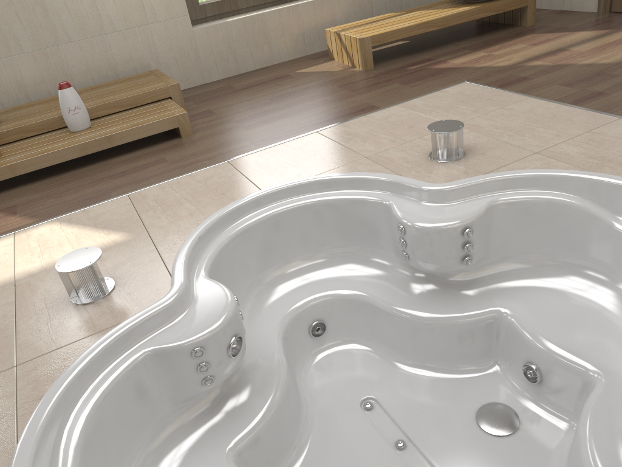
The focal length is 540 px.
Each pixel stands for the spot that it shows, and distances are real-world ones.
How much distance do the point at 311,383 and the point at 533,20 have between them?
335cm

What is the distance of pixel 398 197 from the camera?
215 cm

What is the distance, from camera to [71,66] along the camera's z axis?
12.2 ft

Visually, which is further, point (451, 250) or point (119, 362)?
point (451, 250)

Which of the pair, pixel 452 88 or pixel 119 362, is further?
pixel 452 88

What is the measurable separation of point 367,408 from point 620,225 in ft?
3.64

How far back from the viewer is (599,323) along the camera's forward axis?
186 cm

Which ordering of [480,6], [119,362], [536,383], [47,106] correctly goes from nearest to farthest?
1. [119,362]
2. [536,383]
3. [47,106]
4. [480,6]

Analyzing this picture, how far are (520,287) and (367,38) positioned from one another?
2208mm

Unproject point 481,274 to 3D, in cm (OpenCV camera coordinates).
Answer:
(67, 16, 212)

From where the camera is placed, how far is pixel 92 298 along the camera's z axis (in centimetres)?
177

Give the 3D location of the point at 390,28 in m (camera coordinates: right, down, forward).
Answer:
(0.55, -1.41, 3.72)

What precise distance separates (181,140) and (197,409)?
175cm

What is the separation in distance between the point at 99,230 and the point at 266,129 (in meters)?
1.14

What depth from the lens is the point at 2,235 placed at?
233cm

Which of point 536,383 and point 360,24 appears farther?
point 360,24

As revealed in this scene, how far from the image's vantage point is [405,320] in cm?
209

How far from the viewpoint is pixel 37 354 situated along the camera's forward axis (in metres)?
1.57

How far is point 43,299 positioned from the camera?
1.83m

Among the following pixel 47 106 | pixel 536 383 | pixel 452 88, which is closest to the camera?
pixel 536 383

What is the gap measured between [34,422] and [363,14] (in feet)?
13.5

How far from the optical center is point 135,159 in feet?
9.54

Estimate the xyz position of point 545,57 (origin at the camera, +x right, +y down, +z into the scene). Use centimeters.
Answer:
(144, -108, 330)
